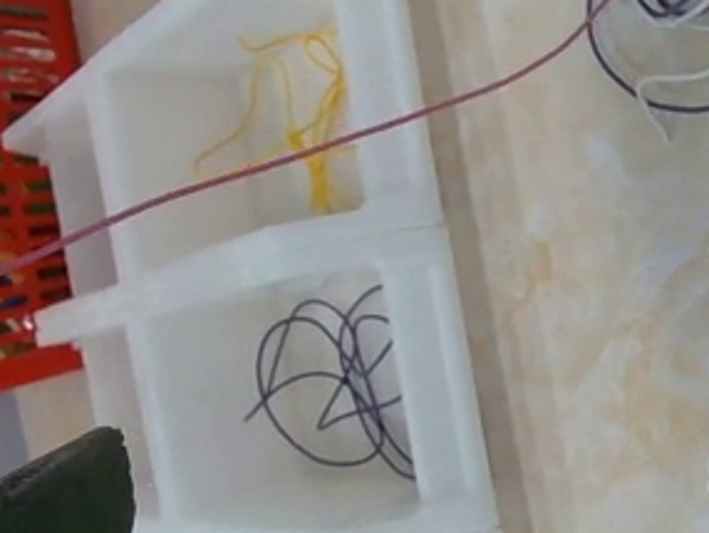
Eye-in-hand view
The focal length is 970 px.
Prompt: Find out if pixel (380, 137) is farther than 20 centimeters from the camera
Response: yep

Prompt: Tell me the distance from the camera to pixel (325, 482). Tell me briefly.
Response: The picture puts pixel (325, 482) at a depth of 49.1 centimeters.

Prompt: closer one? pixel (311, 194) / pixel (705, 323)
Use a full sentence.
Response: For pixel (311, 194) versus pixel (705, 323), closer to the camera is pixel (705, 323).

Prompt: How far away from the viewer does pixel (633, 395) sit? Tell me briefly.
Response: In camera coordinates, pixel (633, 395) has a depth of 34.6 centimeters.

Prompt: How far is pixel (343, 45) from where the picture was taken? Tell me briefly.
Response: From the lens, pixel (343, 45) is about 39.0 centimeters away.

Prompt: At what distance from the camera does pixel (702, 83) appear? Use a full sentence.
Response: The distance from the camera to pixel (702, 83) comes out to 31.1 centimeters.

